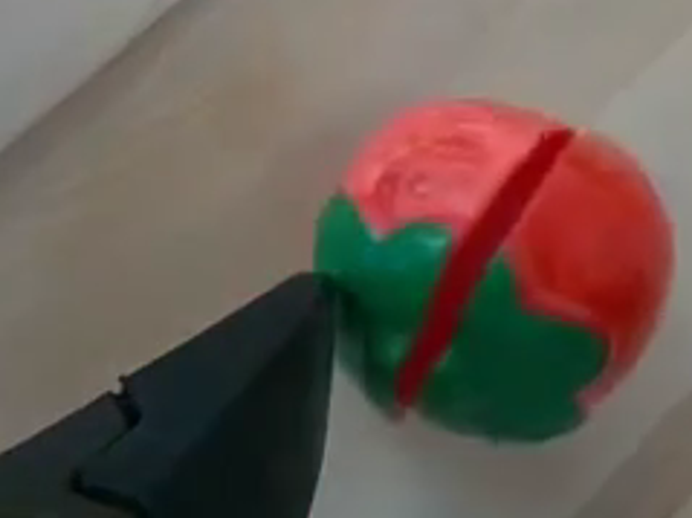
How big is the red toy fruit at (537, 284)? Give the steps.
Physical size ≈ 4.3 cm
Edge pixels: (320, 218), (655, 320)
Apparent size = sqrt((655 - 320)^2 + (320 - 218)^2) = 350 px
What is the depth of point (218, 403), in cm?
7.2
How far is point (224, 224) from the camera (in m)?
0.134
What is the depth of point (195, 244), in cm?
13.2
